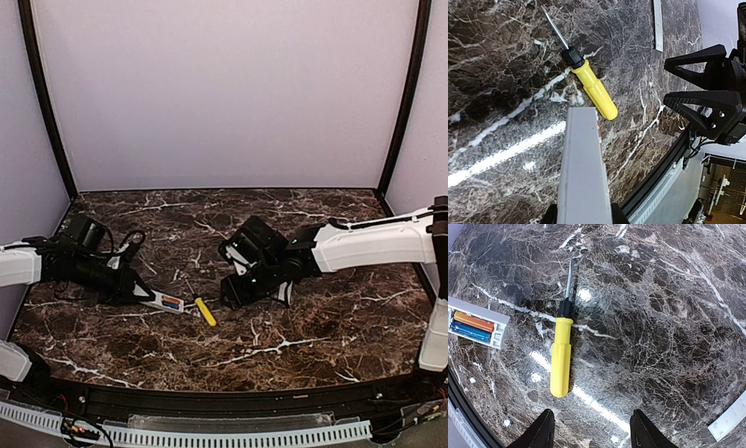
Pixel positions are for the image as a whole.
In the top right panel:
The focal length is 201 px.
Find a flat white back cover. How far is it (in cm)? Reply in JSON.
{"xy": [657, 13], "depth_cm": 32.2}
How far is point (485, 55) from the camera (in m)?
0.140
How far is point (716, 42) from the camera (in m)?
0.610
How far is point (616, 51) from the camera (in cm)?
24.9
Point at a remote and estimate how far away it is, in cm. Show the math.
Position in the image: (584, 175)
Edge pixels: (560, 177), (606, 175)
Span in pixels = √((606 - 560)² + (177 - 175)²) = 46 px
Physical span ≈ 2.3 cm
Distance = focal length · physical span / span in pixels = 201 · 2.3 / 46 = 10.0 cm
